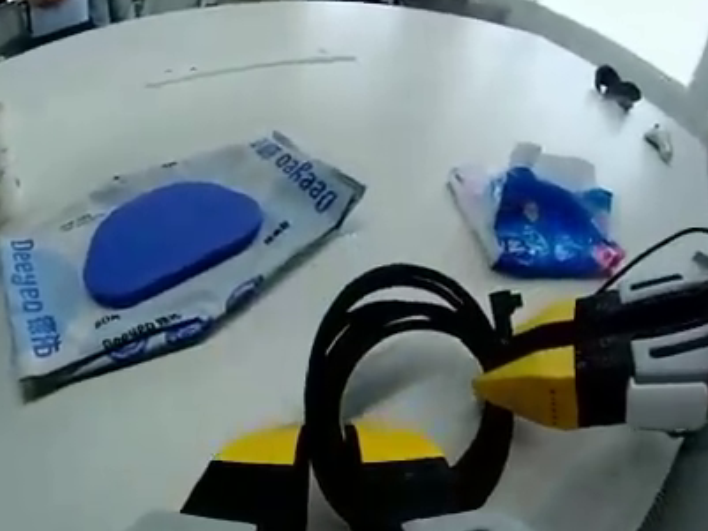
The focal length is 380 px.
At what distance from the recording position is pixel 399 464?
0.079 meters

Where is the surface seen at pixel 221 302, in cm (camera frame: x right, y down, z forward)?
(-6.5, 1.8, 17.4)

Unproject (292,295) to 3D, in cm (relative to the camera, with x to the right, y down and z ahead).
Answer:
(-3.2, 1.6, 19.2)

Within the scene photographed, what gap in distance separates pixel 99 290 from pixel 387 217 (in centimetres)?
18.2

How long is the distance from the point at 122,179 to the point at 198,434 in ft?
0.585

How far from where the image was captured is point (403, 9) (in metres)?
1.010

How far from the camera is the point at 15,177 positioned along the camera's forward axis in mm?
186

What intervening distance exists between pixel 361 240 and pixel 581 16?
2.577m

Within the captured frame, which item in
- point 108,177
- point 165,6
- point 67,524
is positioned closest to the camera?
point 67,524

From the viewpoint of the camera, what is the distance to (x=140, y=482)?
0.374 feet

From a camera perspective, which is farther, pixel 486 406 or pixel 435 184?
pixel 435 184

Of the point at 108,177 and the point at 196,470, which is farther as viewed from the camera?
the point at 108,177

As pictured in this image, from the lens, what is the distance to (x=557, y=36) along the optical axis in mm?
1842

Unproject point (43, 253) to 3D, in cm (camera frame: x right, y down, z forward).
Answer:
(-18.3, -0.8, 16.5)

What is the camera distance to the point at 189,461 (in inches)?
4.96

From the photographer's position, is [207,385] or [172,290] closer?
[207,385]

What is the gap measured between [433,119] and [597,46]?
7.440 feet

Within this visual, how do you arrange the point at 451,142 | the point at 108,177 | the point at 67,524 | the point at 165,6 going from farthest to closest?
the point at 165,6
the point at 451,142
the point at 108,177
the point at 67,524

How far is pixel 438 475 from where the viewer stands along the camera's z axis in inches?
2.89

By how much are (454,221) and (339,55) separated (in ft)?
1.247

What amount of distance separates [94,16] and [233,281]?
2.571 meters

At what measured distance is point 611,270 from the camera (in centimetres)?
24.4

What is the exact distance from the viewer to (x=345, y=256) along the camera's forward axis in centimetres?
21.7
